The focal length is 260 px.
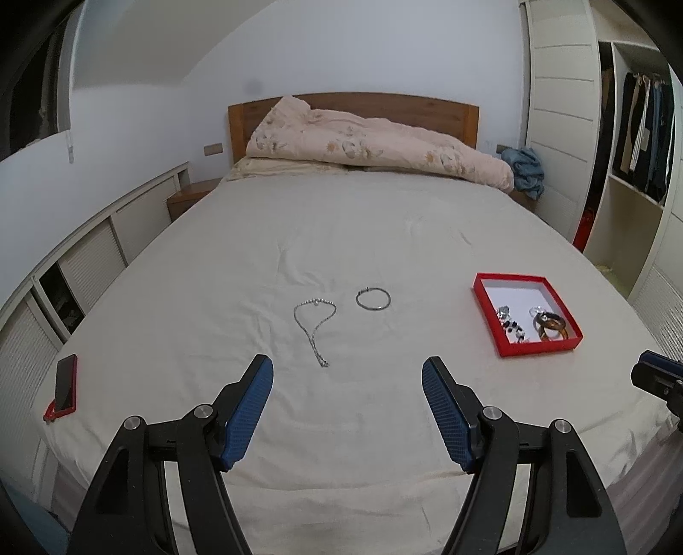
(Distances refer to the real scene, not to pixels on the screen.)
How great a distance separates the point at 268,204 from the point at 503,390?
101.6 centimetres

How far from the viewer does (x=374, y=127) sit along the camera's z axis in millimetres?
1427

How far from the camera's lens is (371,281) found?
22.47 inches

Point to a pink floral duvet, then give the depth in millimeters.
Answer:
(376, 143), 1304 millimeters

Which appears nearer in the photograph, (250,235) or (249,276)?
(249,276)

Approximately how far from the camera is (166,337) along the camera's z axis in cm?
42.9

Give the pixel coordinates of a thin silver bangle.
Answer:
[372, 298]

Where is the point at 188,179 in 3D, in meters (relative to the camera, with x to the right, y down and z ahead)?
(-1.337, -0.946, 1.788)

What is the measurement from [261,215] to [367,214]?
15.37 inches

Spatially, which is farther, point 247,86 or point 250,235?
point 247,86

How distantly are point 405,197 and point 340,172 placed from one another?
0.509 meters

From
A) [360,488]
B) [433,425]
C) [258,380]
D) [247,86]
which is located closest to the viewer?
[258,380]

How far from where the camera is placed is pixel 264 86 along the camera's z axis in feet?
4.542

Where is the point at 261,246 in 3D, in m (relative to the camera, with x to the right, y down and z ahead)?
(-0.242, -0.125, 0.710)

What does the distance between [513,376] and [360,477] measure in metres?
0.293

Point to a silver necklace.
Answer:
(315,327)

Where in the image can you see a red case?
[66, 384]

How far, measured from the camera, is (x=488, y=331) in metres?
0.441

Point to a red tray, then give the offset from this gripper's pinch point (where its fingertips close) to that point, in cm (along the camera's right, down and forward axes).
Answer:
(487, 299), offset (27.9, -1.7, 33.6)

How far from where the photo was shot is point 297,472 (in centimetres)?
26.1

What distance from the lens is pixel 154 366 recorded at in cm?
37.1

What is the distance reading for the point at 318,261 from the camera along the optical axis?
63.9 cm
